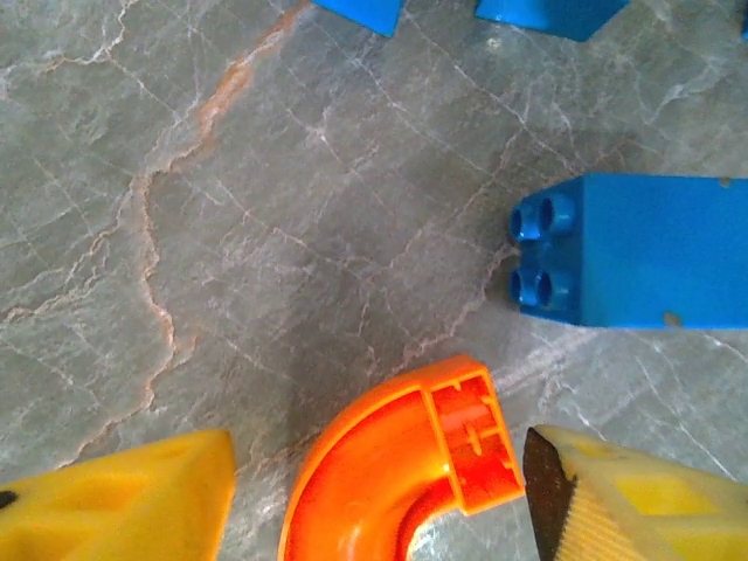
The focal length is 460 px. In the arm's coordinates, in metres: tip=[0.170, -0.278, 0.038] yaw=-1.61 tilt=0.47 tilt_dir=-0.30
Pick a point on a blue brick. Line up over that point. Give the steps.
Blue brick: at (624, 250)
Going straight down, the gripper lands at: (366, 429)
Error right in the image ≈ 0.051 m
Error up in the image ≈ 0.040 m
Image right, in the arm's axes = (cos(yaw), sin(yaw)) = (cos(-1.61), sin(-1.61)) = (-0.039, -0.999)
Image up, in the arm's axes = (-sin(yaw), cos(yaw)) = (0.999, -0.039)
Move = error right · image right + error up · image up = 0.051 · (-0.039, -0.999) + 0.040 · (0.999, -0.039) = (0.038, -0.053) m
New position = tip + move = (0.170, -0.278) + (0.038, -0.053) = (0.208, -0.331) m
Distance to move = √(0.038² + (-0.053)²) = 0.065 m
Already lined up (within 0.02 m)? 0.065 ≥ 0.02, so no
